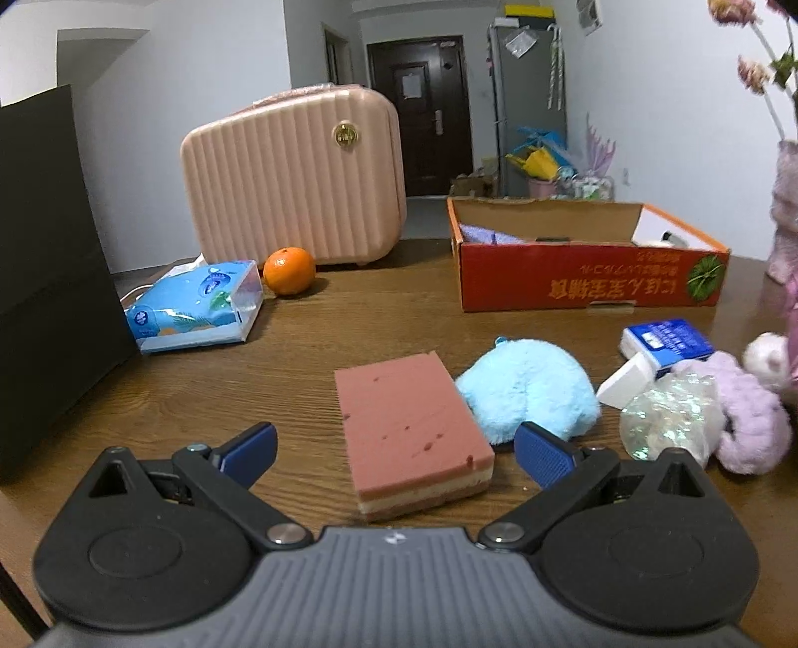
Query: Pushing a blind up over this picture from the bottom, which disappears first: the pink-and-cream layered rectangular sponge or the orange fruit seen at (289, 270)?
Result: the pink-and-cream layered rectangular sponge
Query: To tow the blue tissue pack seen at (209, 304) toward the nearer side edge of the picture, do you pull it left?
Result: yes
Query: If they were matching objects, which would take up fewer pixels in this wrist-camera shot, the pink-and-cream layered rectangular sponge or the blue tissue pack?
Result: the blue tissue pack
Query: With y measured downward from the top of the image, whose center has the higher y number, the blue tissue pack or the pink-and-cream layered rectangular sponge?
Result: the pink-and-cream layered rectangular sponge
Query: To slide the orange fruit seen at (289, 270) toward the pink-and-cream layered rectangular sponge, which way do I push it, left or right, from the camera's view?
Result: right
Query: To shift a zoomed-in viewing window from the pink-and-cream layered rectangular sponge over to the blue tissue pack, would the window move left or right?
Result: left
